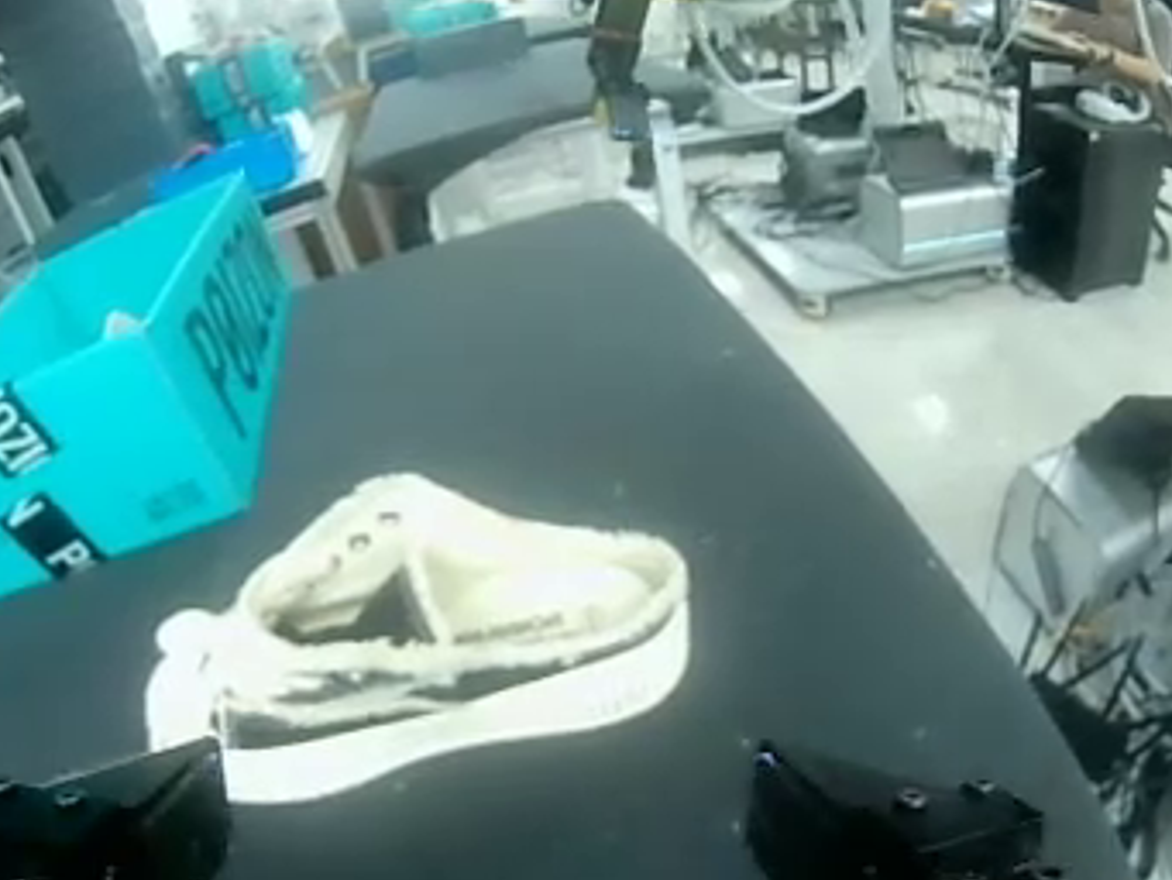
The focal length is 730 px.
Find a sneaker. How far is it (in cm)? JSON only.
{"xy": [482, 647], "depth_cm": 26.0}
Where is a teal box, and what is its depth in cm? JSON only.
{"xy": [94, 427], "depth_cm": 42.8}
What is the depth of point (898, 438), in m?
1.379
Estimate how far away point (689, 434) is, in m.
0.437
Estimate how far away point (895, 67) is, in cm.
160.1
